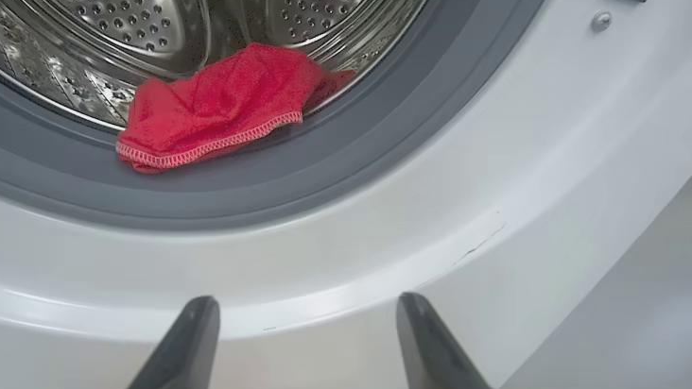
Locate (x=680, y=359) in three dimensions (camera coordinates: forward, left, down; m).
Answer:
(0.694, -0.500, 0.247)

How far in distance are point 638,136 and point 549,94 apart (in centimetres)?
4.9

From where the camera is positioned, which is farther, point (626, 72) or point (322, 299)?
point (322, 299)

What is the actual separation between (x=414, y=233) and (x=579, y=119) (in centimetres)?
10.4

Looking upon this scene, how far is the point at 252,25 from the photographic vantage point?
514mm

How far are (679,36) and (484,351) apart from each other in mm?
238

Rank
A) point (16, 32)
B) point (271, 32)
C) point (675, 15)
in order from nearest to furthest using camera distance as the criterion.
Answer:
1. point (675, 15)
2. point (16, 32)
3. point (271, 32)

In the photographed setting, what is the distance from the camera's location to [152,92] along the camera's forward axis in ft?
0.879

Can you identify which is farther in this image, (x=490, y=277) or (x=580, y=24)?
(x=490, y=277)

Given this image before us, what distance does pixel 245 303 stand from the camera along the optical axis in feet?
0.941

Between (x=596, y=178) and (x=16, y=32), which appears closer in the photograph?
(x=596, y=178)

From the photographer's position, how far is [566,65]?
0.225 meters

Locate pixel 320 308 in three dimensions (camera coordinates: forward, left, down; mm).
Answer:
(289, 15, 73)

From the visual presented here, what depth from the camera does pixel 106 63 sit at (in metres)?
0.490

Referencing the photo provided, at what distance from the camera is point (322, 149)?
0.241 metres

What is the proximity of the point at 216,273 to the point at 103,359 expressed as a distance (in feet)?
0.317

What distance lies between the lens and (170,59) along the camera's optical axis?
51.8 cm

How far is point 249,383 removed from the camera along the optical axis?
32.6 centimetres

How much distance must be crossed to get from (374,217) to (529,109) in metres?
0.097

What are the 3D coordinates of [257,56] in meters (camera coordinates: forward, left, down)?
(0.284, 0.053, -0.084)

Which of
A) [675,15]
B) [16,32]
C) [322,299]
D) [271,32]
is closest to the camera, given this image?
[675,15]

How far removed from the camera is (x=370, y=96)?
245 mm

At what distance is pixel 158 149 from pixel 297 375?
0.191 m
